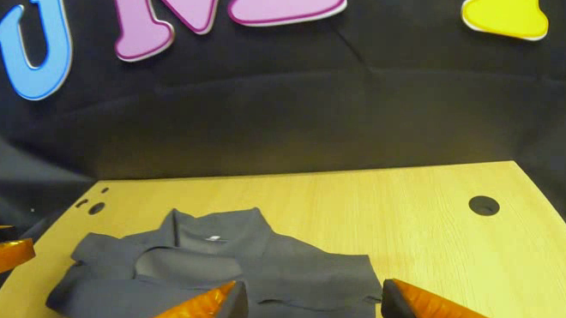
Of the spot at (260, 110) and the spot at (286, 261), the lower depth value goes to the spot at (286, 261).
The difference in camera distance, the spot at (541, 157) minus the spot at (430, 245), is 6.0 centimeters.
How much farther the spot at (136, 142) is than the spot at (292, 131) from the camera: 7.1 centimeters.
Along the camera's viewing axis, the spot at (380, 138) is 43.6 centimeters out.
